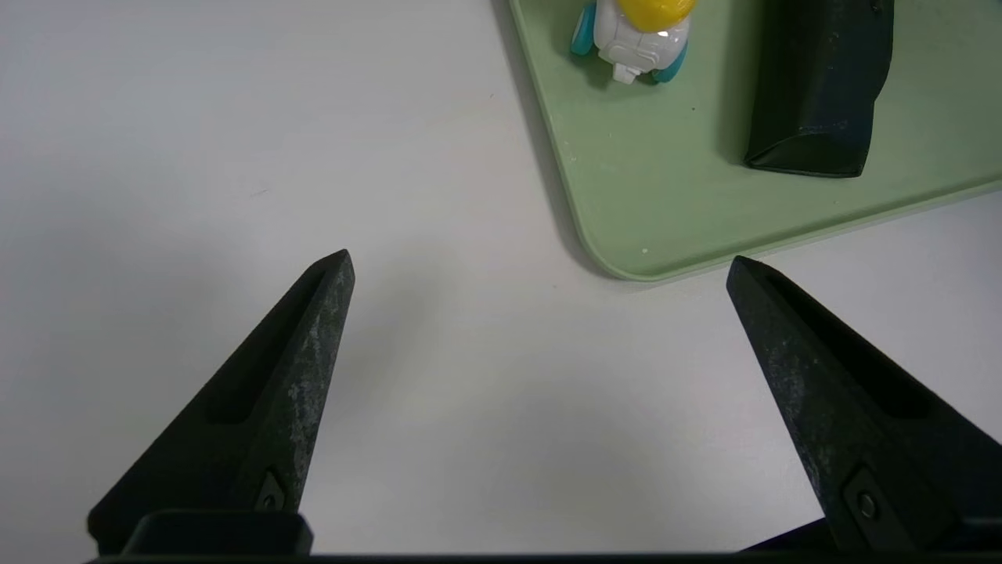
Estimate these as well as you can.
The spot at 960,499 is 7.5 inches above the work surface.
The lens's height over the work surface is 9.8 inches.
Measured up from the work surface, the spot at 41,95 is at 0.0 inches.
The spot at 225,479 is 7.0 inches above the work surface.
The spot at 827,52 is 1.7 inches above the work surface.
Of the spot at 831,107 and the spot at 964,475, the spot at 964,475 is higher.
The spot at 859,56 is 1.5 inches above the work surface.
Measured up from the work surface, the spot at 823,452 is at 6.6 inches.
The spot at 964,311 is 0.0 inches above the work surface.
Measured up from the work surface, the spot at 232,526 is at 7.2 inches.
